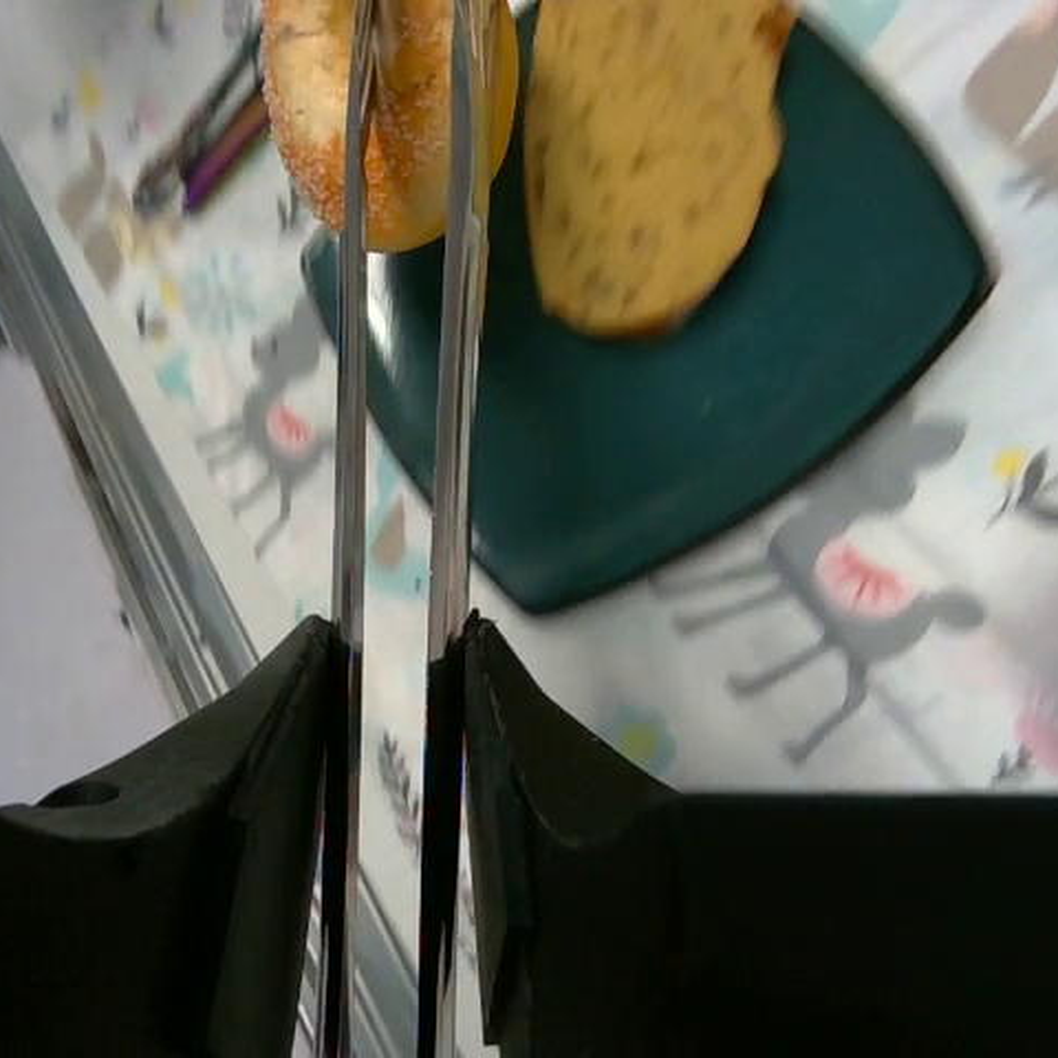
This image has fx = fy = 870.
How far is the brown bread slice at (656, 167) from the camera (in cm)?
26.6
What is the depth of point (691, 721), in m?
0.282
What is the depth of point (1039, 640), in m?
0.236
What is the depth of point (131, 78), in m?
0.415
